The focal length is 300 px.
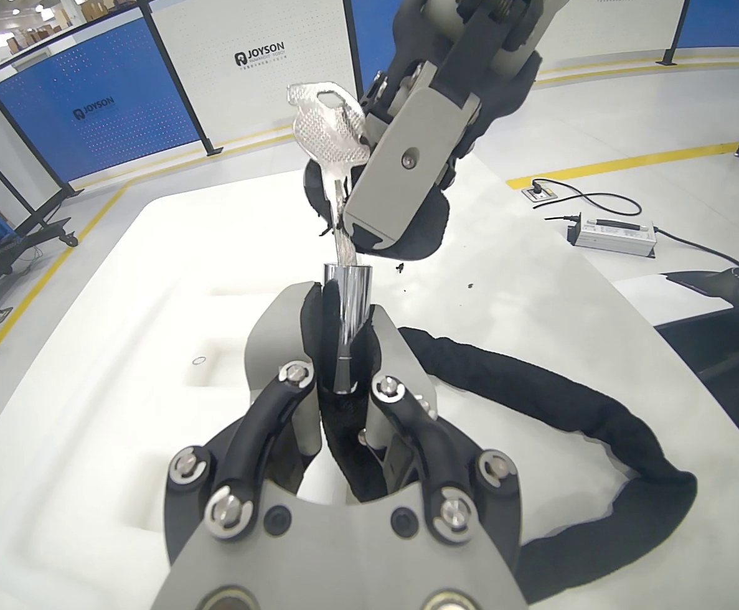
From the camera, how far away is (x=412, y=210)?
0.10 metres

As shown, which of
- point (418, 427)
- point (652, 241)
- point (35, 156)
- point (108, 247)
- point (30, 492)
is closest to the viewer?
point (418, 427)

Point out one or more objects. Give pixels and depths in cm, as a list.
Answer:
- white perforated partition panel [259, 58]: 227.9 cm
- blue perforated partition panel [95, 107]: 223.0 cm

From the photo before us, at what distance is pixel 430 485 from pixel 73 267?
2.42 meters

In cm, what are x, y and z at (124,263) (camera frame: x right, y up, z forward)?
(-34.4, 5.9, 38.4)

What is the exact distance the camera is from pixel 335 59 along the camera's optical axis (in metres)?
2.40

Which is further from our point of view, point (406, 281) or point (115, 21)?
point (115, 21)

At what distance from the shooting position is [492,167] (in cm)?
175.8

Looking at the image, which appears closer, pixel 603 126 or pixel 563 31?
pixel 603 126

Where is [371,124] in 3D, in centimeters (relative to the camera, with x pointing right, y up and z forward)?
(0.1, 5.9, 9.9)

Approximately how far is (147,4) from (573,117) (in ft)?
10.41

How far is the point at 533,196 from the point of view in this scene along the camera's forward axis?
1.51m

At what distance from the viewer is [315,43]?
7.512 feet

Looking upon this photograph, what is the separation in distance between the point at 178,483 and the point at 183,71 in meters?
3.26

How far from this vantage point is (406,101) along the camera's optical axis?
87 mm

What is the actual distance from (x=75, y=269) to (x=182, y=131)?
166.0cm

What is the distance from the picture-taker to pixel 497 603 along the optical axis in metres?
0.05

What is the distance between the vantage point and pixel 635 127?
1.92 m
